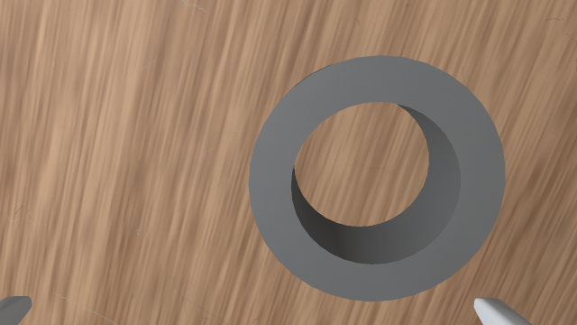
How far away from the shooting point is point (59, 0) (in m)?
0.22

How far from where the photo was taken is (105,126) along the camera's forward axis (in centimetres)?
23.2

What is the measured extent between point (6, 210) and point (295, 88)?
0.647 ft

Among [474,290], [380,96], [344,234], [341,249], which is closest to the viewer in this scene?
[380,96]

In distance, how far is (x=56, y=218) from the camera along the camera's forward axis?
24.5 centimetres

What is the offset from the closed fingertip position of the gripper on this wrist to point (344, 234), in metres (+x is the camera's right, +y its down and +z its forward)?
(0.040, 0.005, 0.125)

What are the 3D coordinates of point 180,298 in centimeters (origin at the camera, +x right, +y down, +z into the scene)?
(-6.7, 8.5, 25.3)

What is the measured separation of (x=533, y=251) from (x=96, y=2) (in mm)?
282

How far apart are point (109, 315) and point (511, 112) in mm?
269

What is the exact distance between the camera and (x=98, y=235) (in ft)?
0.81

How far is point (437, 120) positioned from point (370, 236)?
7.8 cm

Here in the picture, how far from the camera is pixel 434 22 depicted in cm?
21.2

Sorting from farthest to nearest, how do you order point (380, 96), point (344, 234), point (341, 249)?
point (344, 234), point (341, 249), point (380, 96)

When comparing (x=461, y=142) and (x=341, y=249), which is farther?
(x=341, y=249)

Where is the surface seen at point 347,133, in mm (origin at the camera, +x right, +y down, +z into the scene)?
(33, -16, 226)

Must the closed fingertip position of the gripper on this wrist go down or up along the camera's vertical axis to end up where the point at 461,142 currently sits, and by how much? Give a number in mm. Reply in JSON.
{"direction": "up", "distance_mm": 43}

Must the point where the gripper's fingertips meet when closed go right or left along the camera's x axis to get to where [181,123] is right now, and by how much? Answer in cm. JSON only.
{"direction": "left", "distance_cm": 5.2}

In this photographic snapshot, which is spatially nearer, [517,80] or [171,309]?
[517,80]

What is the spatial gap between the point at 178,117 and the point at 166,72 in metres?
0.03

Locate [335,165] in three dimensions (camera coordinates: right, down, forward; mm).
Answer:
(27, 2, 231)

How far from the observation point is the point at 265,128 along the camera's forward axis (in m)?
0.18

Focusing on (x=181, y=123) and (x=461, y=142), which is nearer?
(x=461, y=142)

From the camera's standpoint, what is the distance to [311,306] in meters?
0.25

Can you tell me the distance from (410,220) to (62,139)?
202 mm

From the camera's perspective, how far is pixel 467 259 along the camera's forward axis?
189mm

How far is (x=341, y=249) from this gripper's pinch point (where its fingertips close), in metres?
0.11

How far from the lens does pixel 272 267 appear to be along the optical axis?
24.6cm
